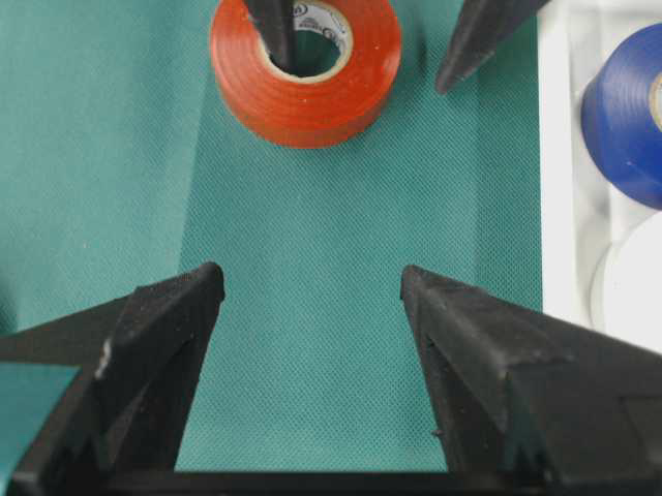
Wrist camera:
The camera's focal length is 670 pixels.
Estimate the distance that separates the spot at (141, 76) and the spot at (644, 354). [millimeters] 235 millimeters or so.
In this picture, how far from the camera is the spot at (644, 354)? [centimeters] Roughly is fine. The camera is 9 centimeters from the spot at (644, 354).
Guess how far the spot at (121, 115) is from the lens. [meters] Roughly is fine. Around 0.27 meters.
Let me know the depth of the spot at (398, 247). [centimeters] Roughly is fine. Estimated at 26 centimeters.
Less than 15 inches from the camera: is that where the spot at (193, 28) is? yes
